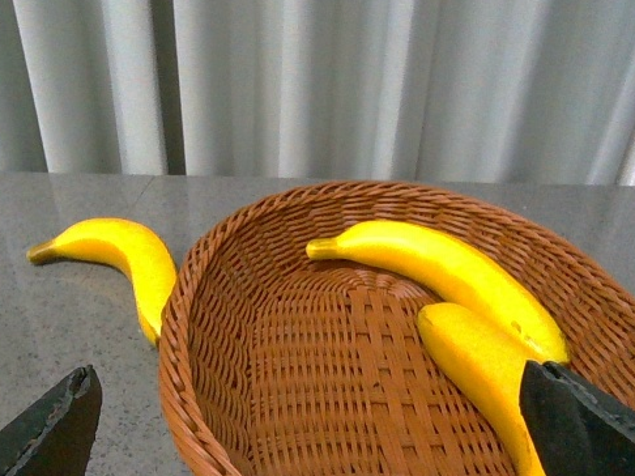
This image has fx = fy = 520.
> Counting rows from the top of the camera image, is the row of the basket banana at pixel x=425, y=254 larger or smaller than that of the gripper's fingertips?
The row number is smaller for the basket banana at pixel x=425, y=254.
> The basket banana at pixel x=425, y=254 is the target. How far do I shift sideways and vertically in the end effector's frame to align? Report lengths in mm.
Shift 114 mm right and 113 mm down.
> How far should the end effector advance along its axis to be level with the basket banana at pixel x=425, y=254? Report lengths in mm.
248 mm more.
